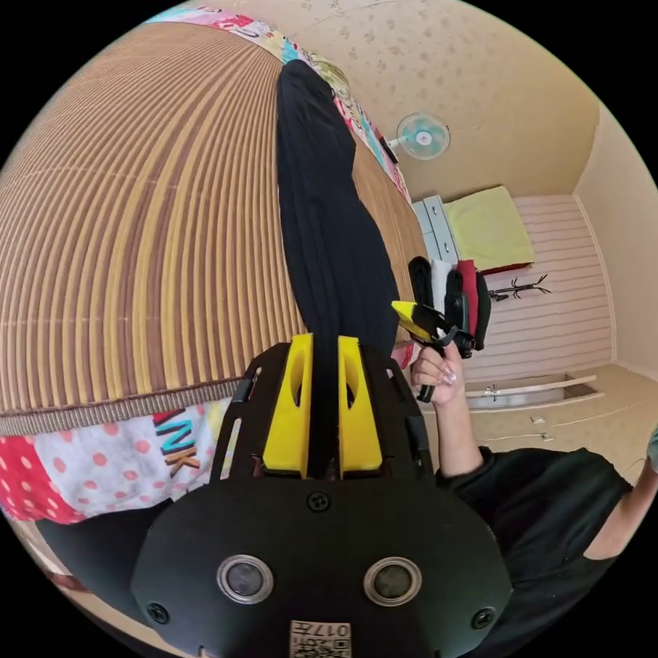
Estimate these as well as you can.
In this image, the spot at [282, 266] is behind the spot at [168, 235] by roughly 9.6 cm.
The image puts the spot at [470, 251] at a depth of 196.0 cm.
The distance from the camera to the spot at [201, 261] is 15.1 cm.
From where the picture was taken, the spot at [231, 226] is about 17.8 cm away.
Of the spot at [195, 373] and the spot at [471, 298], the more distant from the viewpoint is the spot at [471, 298].
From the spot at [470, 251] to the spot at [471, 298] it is 185.7 cm.
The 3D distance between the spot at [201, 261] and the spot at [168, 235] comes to 3.7 cm.
